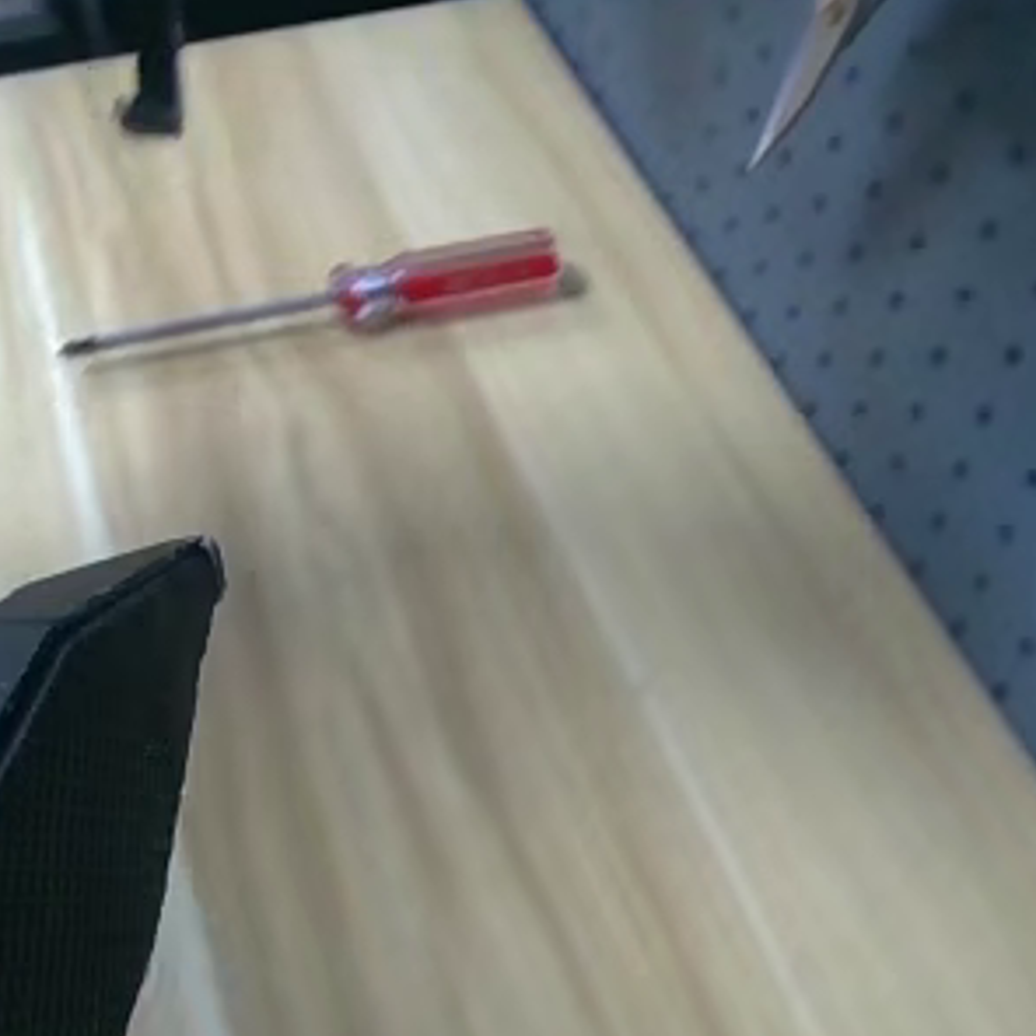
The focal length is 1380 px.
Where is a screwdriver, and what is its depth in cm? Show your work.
Location: (509, 267)
Opposite edges: (60, 350), (563, 260)
Size in pixels = √((563 − 60)² + (350 − 260)²) = 511 px
Real size ≈ 18.0 cm
Depth = focal length × real size / size in pixels = 1380 × 18.0 / 511 = 48.6 cm
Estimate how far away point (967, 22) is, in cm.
34.2
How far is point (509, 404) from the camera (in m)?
0.477
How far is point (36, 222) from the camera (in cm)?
52.0
